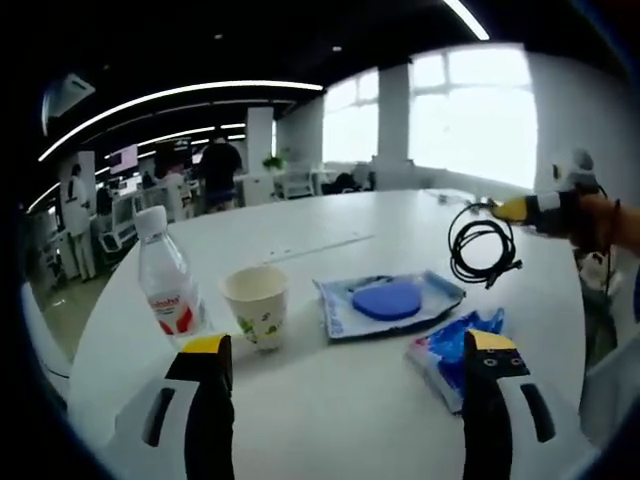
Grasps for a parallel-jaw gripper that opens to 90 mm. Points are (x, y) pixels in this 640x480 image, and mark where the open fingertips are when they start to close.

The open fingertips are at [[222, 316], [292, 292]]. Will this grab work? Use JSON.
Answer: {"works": true}

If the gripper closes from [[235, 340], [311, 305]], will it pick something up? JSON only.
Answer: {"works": false, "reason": "slips"}

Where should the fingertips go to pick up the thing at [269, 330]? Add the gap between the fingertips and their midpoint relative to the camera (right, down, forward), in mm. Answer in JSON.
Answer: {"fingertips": [[221, 312], [296, 295]], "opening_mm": 90, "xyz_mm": [-92, 64, 218]}

